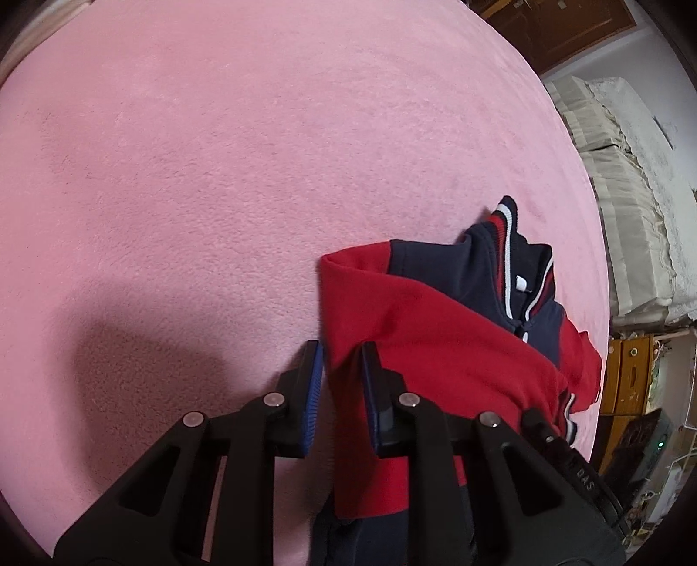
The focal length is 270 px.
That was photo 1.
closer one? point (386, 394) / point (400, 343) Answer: I'd say point (386, 394).
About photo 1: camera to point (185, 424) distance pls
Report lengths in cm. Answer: Roughly 7.0 cm.
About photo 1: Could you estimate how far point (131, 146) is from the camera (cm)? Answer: Maybe 9.7 cm.
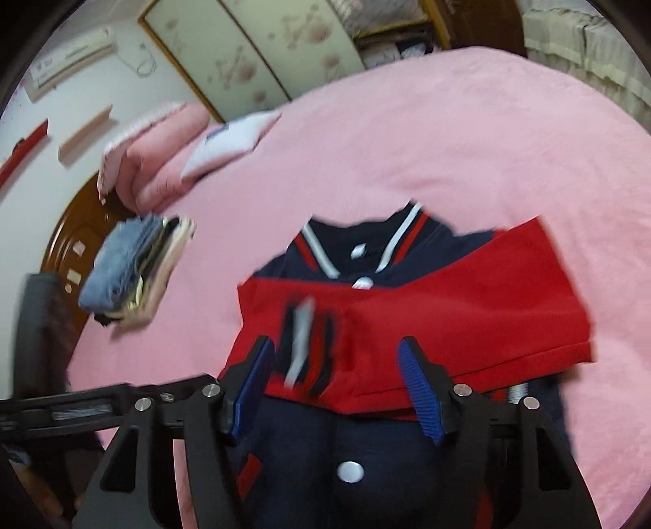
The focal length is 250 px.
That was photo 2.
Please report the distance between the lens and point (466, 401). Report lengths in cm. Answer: It's about 6.8 cm away.
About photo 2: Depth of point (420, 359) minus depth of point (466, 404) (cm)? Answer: Point (420, 359) is farther by 3.2 cm.
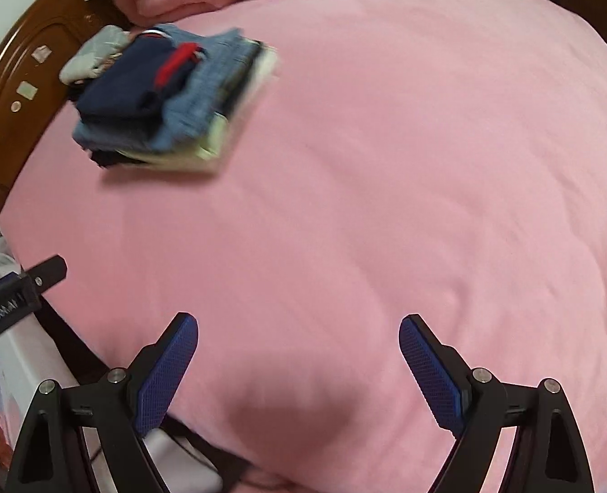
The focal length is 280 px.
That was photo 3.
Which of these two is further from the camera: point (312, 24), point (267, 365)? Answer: Point (312, 24), it's more distant.
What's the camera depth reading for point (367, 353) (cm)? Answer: 32.4 cm from the camera.
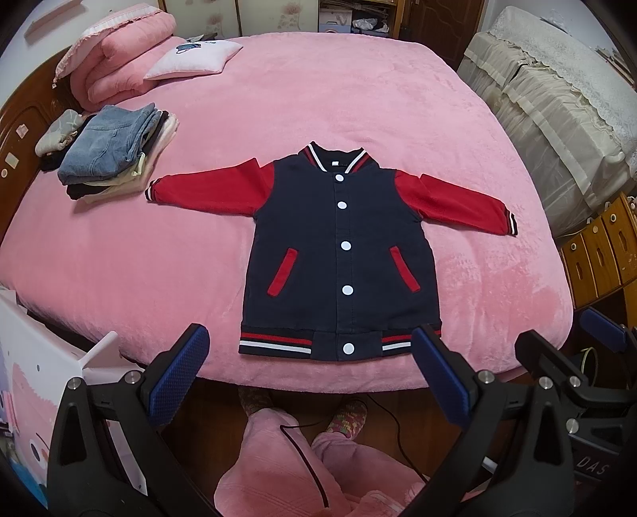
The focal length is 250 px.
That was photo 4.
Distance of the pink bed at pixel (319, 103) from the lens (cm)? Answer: It's about 71.6 cm away.
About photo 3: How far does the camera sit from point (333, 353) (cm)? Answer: It's roughly 33.1 cm from the lens.
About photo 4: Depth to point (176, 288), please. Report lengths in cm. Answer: It's about 44.1 cm away.
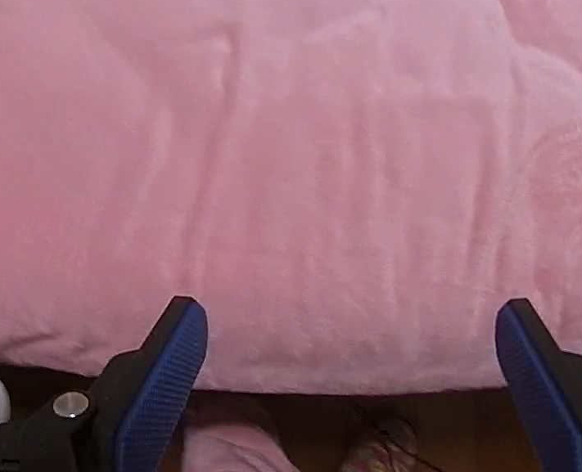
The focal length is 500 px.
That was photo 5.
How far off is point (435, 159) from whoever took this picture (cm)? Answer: 54.1 cm, roughly.
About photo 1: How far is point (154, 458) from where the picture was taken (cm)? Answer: Approximately 5.3 cm.
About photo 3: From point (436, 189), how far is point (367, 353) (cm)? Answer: Estimated: 25.4 cm.
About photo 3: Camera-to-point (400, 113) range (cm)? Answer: Point (400, 113) sits about 42.9 cm away.
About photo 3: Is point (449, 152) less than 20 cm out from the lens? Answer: No
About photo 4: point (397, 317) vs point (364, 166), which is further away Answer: Point (364, 166), I'd say.
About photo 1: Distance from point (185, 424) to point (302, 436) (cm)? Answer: I get 4.1 cm.
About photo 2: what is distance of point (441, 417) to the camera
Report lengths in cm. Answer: The depth is 6.6 cm.
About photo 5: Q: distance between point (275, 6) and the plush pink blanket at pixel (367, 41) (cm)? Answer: 12.8 cm
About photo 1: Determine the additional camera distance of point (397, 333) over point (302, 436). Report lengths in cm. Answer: 6.5 cm, approximately.
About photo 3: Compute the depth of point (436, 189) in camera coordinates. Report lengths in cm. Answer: 37.7 cm, roughly.
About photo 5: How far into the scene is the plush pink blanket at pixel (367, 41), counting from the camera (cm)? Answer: Estimated at 57.4 cm.
